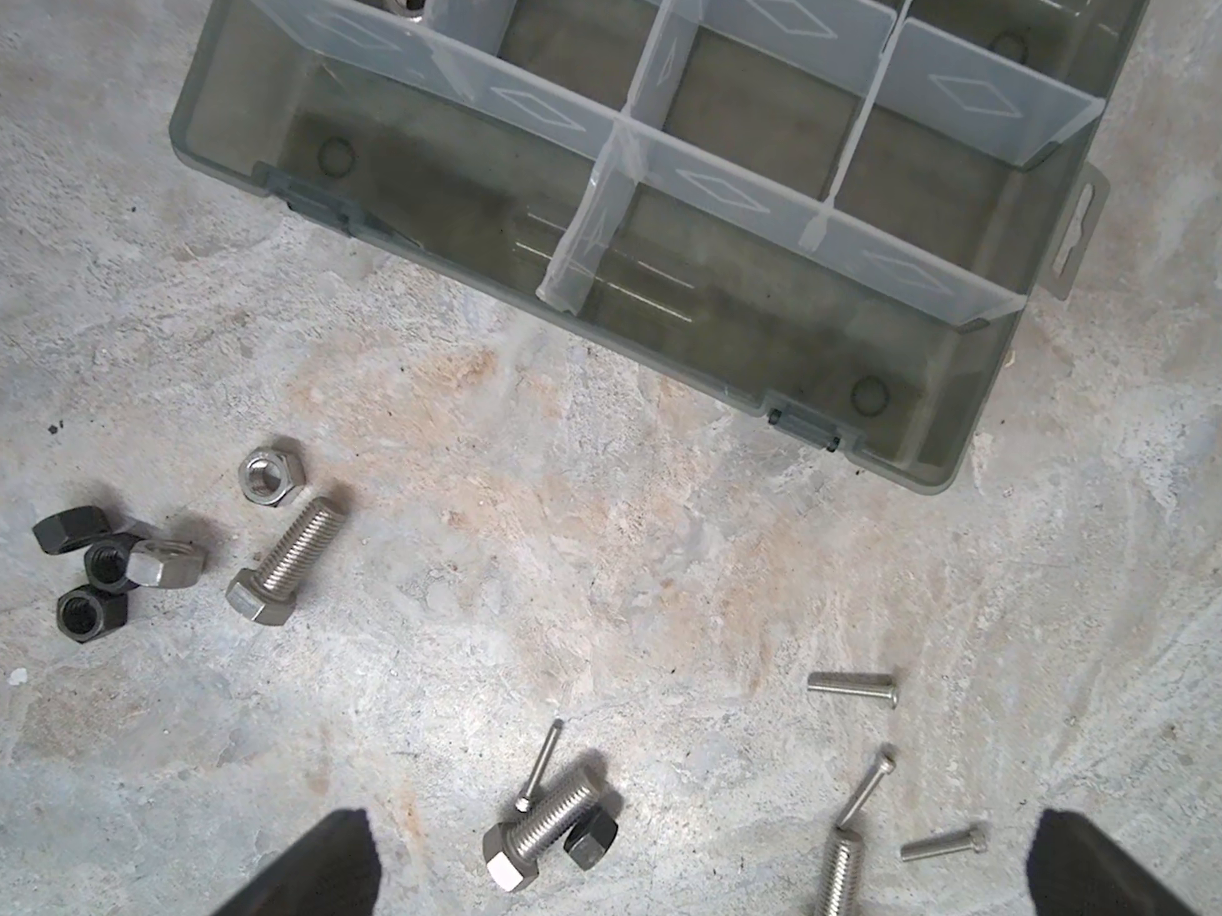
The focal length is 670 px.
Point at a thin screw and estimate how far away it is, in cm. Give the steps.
Position in the image: (827, 680)
Endpoints: (809, 674), (897, 692)
Size in pixels = √((897 − 809)² + (692 − 674)²) = 90 px
Real size ≈ 3.7 cm
Distance from the camera = focal length × real size / size in pixels = 670 × 3.7 / 90 = 27.5 cm
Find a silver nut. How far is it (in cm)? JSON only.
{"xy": [167, 563], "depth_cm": 26.9}
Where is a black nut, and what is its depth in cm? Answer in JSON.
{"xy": [67, 530], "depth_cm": 27.2}
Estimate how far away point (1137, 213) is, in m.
0.276
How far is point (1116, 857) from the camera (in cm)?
7.8
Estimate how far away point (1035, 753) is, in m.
0.285
